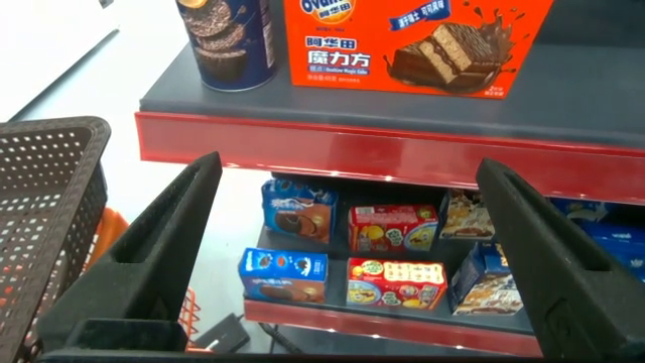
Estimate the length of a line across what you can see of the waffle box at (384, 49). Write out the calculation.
Real size ≈ 16.8 cm
Edge pixels: (289, 49), (529, 49)
Size in the image = 529 - 289 = 240 px
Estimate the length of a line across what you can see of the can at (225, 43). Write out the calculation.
Real size ≈ 6.0 cm
Edge pixels: (193, 47), (272, 39)
Size in the image = sqrt((272 - 193)^2 + (47 - 39)^2) = 79 px
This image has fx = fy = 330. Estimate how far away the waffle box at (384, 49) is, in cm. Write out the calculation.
Depth = focal length * real size / size in the image = 330 * 16.8 / 240 = 23.1 cm
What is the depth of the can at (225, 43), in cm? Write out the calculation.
Depth = focal length * real size / size in the image = 330 * 6.0 / 79 = 25.1 cm
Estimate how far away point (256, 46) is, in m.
0.250
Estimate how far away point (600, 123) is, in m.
0.235
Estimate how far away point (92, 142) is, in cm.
30.9
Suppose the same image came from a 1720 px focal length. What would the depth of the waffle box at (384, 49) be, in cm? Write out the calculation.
Depth = focal length * real size / size in the image = 1720 * 16.8 / 240 = 120.4 cm
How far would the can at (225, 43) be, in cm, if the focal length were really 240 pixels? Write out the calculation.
Depth = focal length * real size / size in the image = 240 * 6.0 / 79 = 18.2 cm
